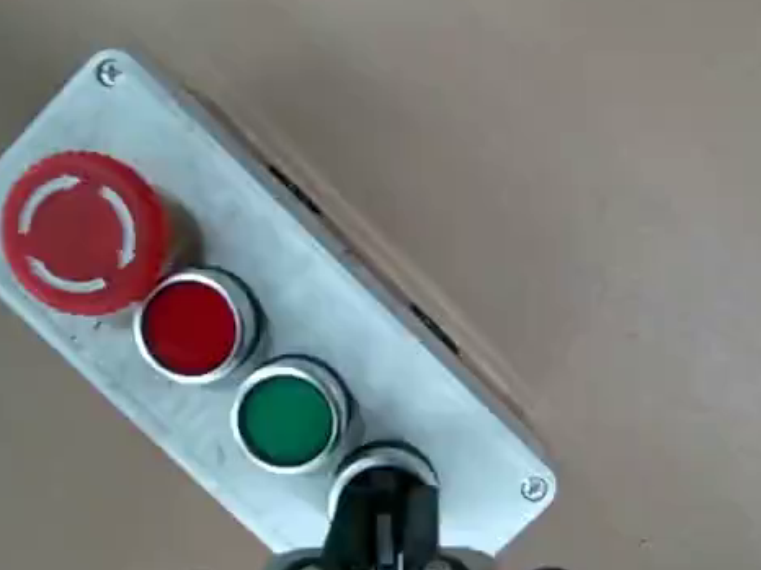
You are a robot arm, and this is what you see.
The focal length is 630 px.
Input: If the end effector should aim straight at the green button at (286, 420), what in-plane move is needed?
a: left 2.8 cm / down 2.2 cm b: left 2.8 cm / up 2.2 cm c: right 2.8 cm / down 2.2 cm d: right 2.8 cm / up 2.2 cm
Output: b
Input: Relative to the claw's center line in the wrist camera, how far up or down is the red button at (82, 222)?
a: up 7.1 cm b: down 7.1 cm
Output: a
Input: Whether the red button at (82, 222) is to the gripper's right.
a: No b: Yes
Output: a
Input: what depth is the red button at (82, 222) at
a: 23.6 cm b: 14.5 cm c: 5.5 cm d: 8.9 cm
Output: b
